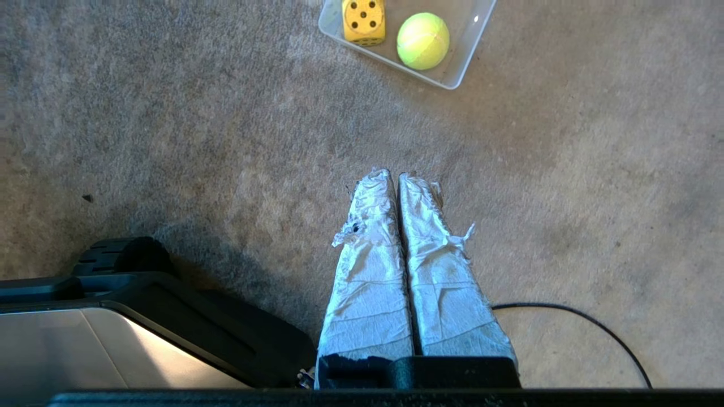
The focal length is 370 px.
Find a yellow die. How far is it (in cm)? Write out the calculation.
Location: (360, 27)
Opposite edges: (343, 23), (384, 23)
Size in the image = 384 - 343 = 41 px
True size: about 5.2 cm
Depth = focal length * true size / size in the image = 370 * 5.2 / 41 = 46.9 cm
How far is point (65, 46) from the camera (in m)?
0.503
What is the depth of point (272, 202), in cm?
54.4
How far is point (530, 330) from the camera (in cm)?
58.2
